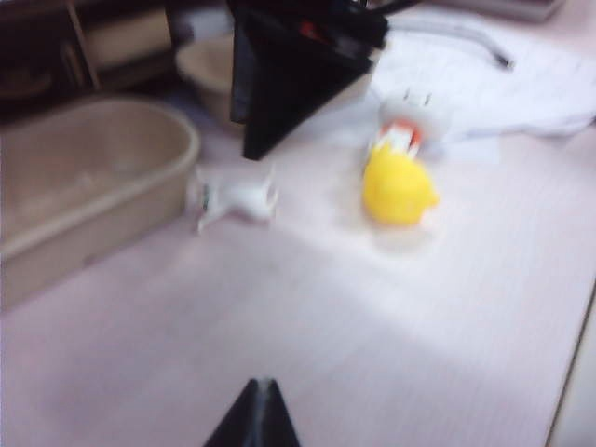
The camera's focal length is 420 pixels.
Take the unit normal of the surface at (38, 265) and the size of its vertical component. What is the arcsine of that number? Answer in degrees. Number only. 19
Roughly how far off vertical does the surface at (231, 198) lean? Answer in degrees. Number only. 90
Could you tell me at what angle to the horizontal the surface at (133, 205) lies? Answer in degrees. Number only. 73
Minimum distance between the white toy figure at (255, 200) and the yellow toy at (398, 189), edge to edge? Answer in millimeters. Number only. 58
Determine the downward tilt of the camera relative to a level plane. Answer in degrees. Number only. 43
